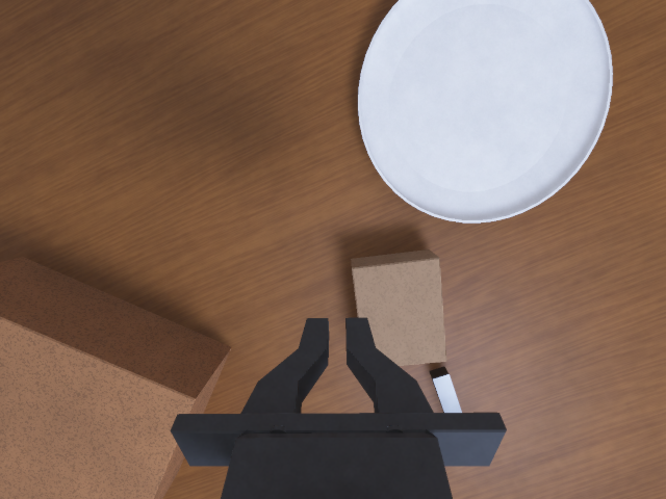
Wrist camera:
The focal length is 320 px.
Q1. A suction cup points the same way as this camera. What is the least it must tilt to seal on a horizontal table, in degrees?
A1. 11

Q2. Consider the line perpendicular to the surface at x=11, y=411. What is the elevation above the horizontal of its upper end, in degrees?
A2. 90

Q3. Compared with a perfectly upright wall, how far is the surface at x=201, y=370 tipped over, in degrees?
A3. 0

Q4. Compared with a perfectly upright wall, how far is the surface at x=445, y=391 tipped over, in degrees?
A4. 90

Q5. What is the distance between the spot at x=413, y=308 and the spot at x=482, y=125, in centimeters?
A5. 13

